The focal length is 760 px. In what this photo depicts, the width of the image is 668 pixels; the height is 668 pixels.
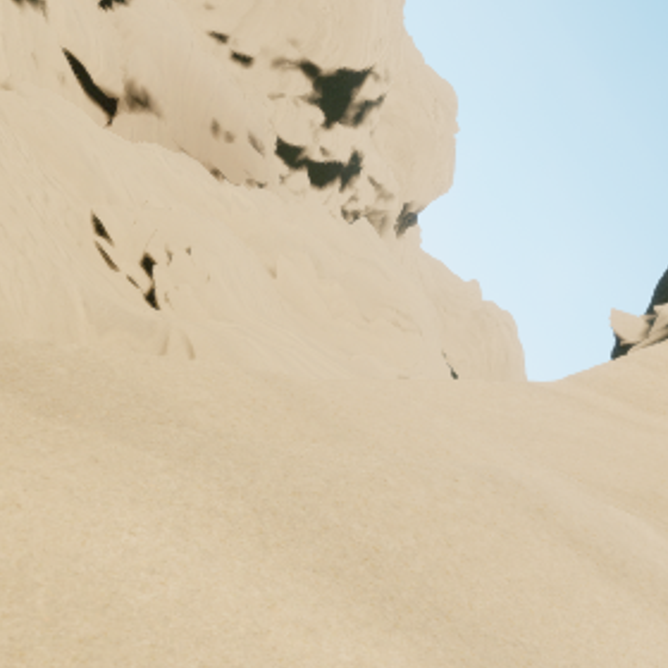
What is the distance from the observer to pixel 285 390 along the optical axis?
2365 millimetres

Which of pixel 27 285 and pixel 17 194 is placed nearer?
pixel 27 285

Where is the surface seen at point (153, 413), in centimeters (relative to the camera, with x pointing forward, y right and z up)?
(194, -48, -21)

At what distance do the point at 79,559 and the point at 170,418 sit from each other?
0.68 metres

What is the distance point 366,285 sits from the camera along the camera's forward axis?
2422cm

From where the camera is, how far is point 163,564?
4.55 ft

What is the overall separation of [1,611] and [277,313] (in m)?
18.5

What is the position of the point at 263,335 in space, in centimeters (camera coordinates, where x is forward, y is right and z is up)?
(1606, -156, -7)

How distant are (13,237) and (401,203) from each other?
6728 cm

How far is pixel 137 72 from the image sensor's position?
32.6 metres

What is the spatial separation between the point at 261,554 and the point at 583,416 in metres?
2.78

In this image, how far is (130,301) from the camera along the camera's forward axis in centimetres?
1464

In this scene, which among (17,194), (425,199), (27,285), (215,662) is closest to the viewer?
(215,662)

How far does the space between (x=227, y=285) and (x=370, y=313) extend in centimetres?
750

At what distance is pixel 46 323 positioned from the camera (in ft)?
37.3

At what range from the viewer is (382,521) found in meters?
1.86

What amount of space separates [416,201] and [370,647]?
81.9m

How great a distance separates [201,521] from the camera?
1.54m

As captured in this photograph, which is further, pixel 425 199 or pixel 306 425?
pixel 425 199

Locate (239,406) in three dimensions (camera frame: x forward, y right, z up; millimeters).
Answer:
(2167, -279, -214)

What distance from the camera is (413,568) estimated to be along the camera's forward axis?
1778 millimetres

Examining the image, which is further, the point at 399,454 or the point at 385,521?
the point at 399,454

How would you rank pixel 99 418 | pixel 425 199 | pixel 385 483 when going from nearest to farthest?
pixel 99 418 < pixel 385 483 < pixel 425 199
